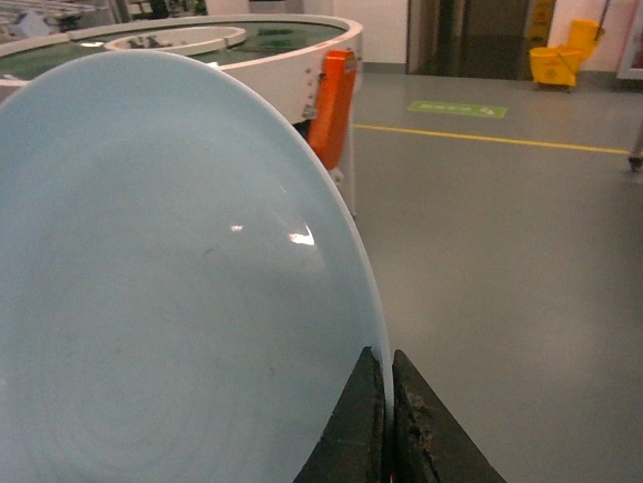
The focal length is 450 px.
<question>From the camera, how far is the pale blue tray at pixel (156, 294) (inches)? A rough figure will do. Number only.</question>
<answer>5</answer>
<question>What is the true 3D distance from pixel (341, 57) to the pale blue tray at pixel (156, 294) (inches)? A rough figure will do. Number only.</question>
<answer>60</answer>
<question>From where this photo was taken, how far away is pixel (277, 474) (inches)? A rough figure will do. Number only.</question>
<answer>4</answer>
<question>Pixel (341, 57) closer than 30 inches to the lens?</question>
<answer>no</answer>
<question>Need depth of pixel (109, 234) from the camera. Give it in inches. A rough figure will do. Number only.</question>
<answer>6</answer>
